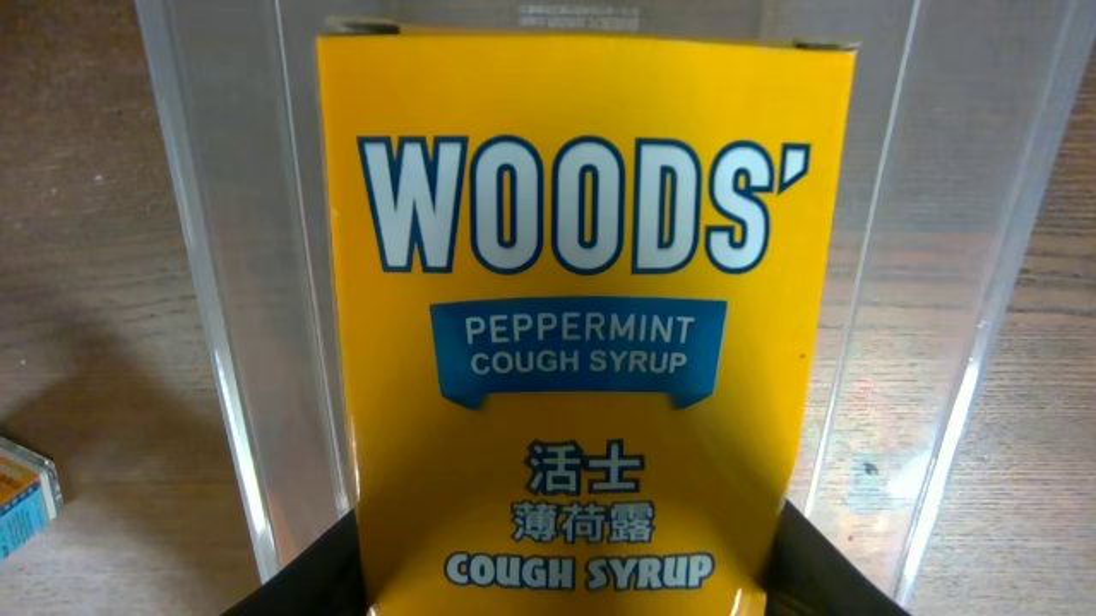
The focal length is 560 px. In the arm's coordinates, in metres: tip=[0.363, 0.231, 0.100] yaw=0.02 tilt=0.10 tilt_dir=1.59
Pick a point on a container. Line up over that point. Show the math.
Container: pixel (971, 65)
Where the gripper would land: (544, 306)
Error right in the image ≈ 0.133 m
Error up in the image ≈ 0.080 m
Image right, in the arm's axes = (cos(yaw), sin(yaw)) = (cos(0.02), sin(0.02)) = (1.000, 0.020)
Image up, in the arm's axes = (-sin(yaw), cos(yaw)) = (-0.020, 1.000)
Move = error right × image right + error up × image up = 0.133 × (1.000, 0.020) + 0.080 × (-0.020, 1.000) = (0.131, 0.083) m
Target = tip + move = (0.363, 0.231) + (0.131, 0.083) = (0.494, 0.314) m
Distance to move = √(0.131² + 0.083²) = 0.155 m
Already lined up (within 0.02 m)? 0.155 ≥ 0.02, so no
